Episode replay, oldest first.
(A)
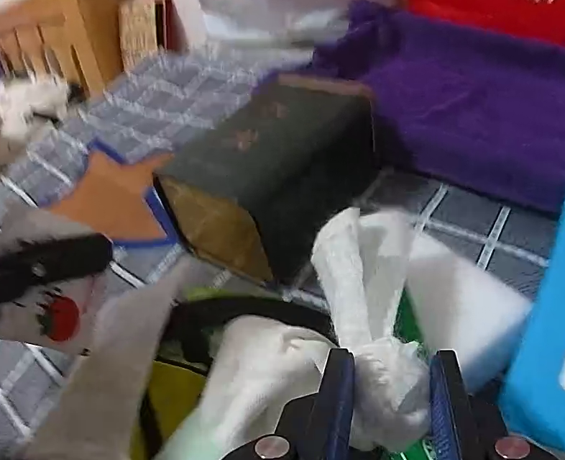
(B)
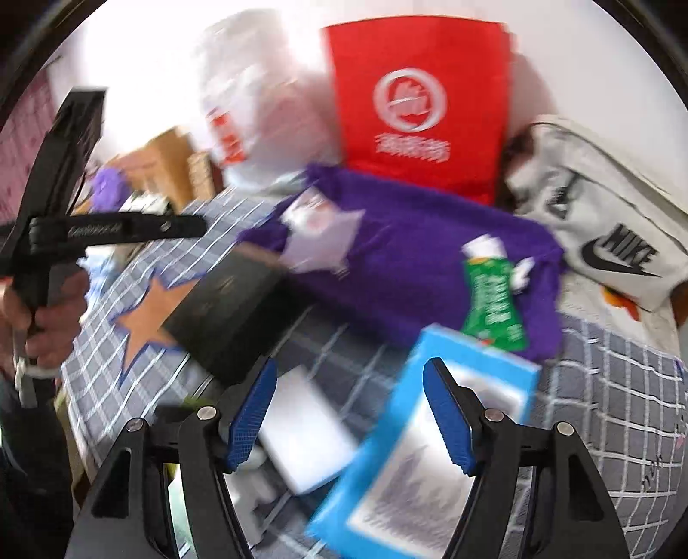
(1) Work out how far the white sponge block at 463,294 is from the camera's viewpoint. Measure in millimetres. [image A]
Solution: Approx. 164 mm.
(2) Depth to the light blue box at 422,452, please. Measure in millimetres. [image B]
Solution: Approx. 125 mm.
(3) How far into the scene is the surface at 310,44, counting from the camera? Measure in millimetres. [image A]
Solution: Approx. 473 mm.
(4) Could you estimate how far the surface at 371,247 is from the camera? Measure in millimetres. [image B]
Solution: Approx. 310 mm.
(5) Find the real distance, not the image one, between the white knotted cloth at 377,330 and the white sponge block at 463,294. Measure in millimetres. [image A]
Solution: Approx. 46 mm.
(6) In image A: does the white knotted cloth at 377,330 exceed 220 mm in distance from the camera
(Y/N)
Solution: N.
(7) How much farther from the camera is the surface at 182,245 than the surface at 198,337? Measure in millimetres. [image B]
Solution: Approx. 192 mm.
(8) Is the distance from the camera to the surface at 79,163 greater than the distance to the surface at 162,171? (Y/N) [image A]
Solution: Y.
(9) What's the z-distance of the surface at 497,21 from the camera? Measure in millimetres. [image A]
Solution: Approx. 366 mm.
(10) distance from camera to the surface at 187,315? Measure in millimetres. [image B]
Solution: Approx. 202 mm.
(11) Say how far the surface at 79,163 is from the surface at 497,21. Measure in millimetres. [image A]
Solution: Approx. 426 mm.
